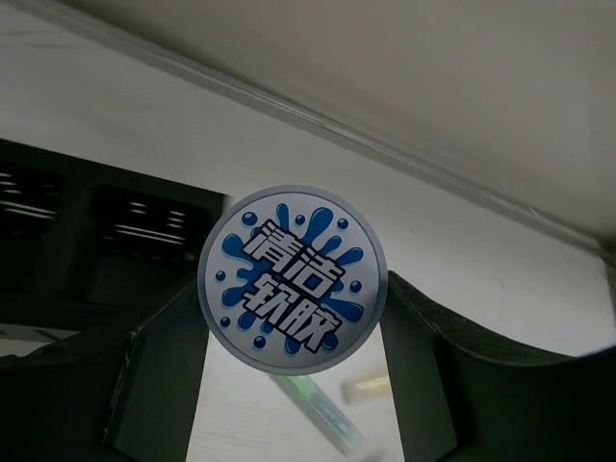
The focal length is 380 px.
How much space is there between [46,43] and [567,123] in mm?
598

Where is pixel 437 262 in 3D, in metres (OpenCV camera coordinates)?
(0.172, 0.035, 0.511)

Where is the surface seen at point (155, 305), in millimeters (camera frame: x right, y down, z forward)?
(-43, 19, 104)

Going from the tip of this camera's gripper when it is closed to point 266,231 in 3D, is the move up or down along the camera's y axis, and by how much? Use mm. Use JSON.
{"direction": "up", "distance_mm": 18}

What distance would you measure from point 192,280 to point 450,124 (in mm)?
465

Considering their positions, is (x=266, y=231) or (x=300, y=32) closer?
(x=266, y=231)

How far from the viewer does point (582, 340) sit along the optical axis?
58.1 cm

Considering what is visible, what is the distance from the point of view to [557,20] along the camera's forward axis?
0.34 metres

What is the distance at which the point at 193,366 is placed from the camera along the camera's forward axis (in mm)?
119

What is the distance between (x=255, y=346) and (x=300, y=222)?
0.04m

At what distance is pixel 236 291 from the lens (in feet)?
0.38

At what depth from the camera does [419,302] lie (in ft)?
0.34

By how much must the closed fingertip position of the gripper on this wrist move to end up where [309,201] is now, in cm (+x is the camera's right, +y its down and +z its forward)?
(0.5, -2.7, -3.0)

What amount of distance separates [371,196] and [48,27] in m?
0.41

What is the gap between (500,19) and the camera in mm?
355

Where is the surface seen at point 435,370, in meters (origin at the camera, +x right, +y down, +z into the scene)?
(0.027, 0.028, 0.080)

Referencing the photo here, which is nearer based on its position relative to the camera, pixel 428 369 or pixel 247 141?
pixel 428 369

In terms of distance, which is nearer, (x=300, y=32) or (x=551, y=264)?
(x=300, y=32)

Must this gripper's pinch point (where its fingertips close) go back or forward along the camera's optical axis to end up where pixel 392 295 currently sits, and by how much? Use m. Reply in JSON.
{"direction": "back", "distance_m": 0.029}

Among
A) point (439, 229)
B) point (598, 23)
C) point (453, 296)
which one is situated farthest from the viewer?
point (439, 229)

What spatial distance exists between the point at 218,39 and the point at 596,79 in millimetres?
424

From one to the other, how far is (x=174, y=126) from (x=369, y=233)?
1.199 ft

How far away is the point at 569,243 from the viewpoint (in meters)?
0.66

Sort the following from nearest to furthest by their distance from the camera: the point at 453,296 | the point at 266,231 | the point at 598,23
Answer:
1. the point at 266,231
2. the point at 598,23
3. the point at 453,296

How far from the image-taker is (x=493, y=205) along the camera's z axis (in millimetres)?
607

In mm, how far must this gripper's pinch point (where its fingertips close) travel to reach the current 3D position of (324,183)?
340

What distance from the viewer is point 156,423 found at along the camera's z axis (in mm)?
91
